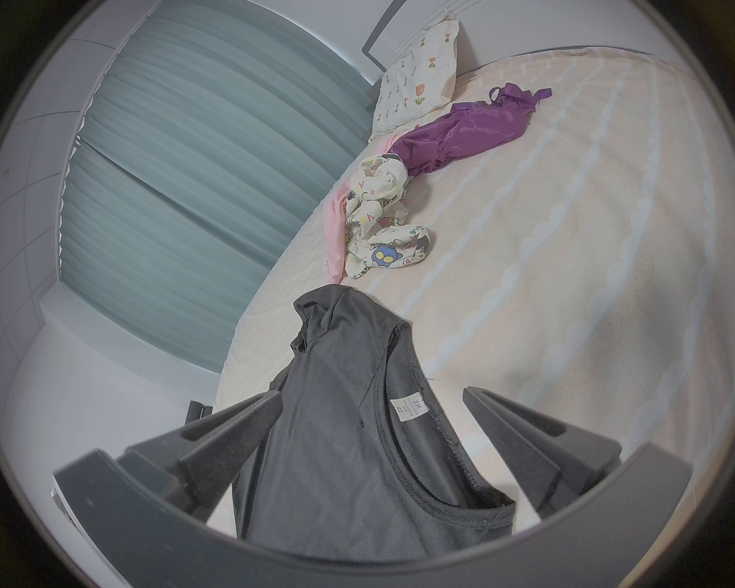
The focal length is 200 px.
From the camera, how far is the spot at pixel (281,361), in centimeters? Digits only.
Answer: 42.1
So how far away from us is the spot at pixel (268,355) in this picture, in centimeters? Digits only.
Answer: 50.7
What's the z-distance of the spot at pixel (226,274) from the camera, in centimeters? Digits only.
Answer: 150.7
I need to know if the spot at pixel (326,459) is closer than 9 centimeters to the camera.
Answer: No.
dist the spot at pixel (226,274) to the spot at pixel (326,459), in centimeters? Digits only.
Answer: 180.0
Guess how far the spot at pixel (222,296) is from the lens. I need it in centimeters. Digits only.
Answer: 160.3
